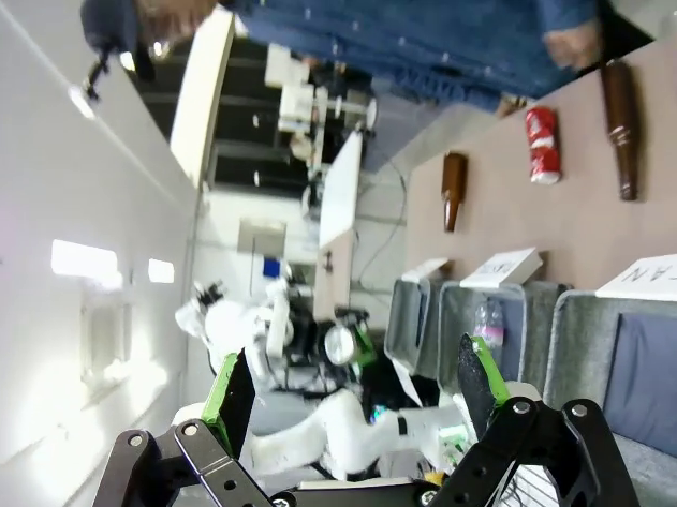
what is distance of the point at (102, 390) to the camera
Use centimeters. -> 249.6 cm
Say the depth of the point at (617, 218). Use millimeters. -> 445 mm
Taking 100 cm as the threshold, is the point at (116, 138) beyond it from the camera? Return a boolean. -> true
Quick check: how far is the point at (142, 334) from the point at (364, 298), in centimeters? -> 242.6 cm
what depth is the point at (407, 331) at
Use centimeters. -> 106.8 cm
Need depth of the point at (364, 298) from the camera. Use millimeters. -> 2222 mm
